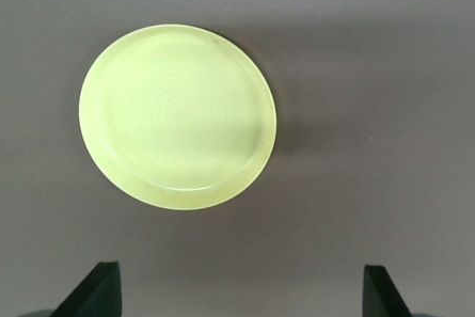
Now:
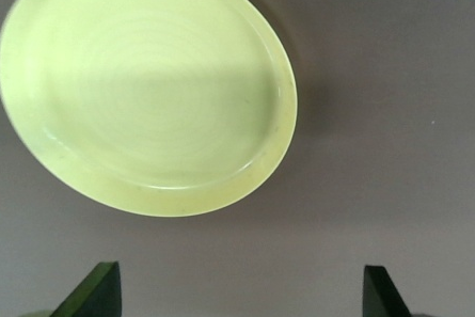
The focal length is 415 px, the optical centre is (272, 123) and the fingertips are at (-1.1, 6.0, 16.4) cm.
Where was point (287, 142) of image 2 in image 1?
[269, 151]
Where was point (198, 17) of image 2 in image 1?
[212, 66]
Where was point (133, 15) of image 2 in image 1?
[171, 64]
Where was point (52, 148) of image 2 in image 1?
[105, 157]
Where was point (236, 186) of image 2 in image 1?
[233, 186]
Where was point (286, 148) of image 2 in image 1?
[268, 156]
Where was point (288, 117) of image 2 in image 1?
[270, 133]
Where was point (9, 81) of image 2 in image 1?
[84, 107]
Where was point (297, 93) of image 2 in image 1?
[277, 117]
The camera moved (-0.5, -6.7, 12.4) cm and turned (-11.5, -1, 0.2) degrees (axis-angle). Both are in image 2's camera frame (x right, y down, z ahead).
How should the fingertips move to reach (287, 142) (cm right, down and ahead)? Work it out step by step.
In image 1: (269, 151)
Lens distortion: small
Without the rotation = (269, 151) rotated by (11.5, 1, -0.2) degrees = (276, 67)
Parallax in y = 67 - 142 = -75 px
Pixels from centre = 67 - 123 = -56 px
Depth = (focal length * move down - pixels from centre * move ahead) / parallax = (415 * (-6.7) - (-56) * 12.4) / (-75) = (-2780.5 - (-694.4)) / (-75) = -2086.1 / (-75) = 27.8 cm
Right of the camera = (x - centre x) * depth / focal length = (287 - 272) * 27.8 / 415 = 1.0 cm
Down from the camera = (y - centre y) * depth / focal length = (142 - 123) * 27.8 / 415 = 1.3 cm
Offset = (right, down, depth) - fingertips = (1.0, 1.3, 27.8) - (-1.1, 6.0, 16.4) = (2.1, -4.7, 11.4) cm
Between the fingers? no
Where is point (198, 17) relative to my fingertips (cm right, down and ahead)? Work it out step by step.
In image 1: (212, 66)
Lens distortion: small
Without the rotation = (212, 66) rotated by (11.5, 1, -0.2) degrees = (216, -22)
Parallax in y = -22 - 17 = -39 px
Pixels from centre = -22 - 123 = -145 px
Depth = (focal length * move down - pixels from centre * move ahead) / parallax = (415 * (-6.7) - (-145) * 12.4) / (-39) = (-2780.5 - (-1798)) / (-39) = -982.5 / (-39) = 25.2 cm
Right of the camera = (x - centre x) * depth / focal length = (198 - 272) * 25.2 / 415 = -4.5 cm
Down from the camera = (y - centre y) * depth / focal length = (17 - 123) * 25.2 / 415 = -6.4 cm
Offset = (right, down, depth) - fingertips = (-4.5, -6.4, 25.2) - (-1.1, 6.0, 16.4) = (-3.4, -12.4, 8.8) cm
Between the fingers? no
